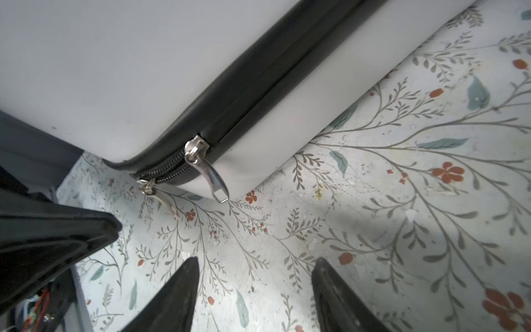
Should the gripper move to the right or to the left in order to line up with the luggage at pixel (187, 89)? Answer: Left
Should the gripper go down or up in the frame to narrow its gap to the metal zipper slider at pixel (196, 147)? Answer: Up
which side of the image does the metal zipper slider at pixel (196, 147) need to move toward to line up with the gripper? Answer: Right
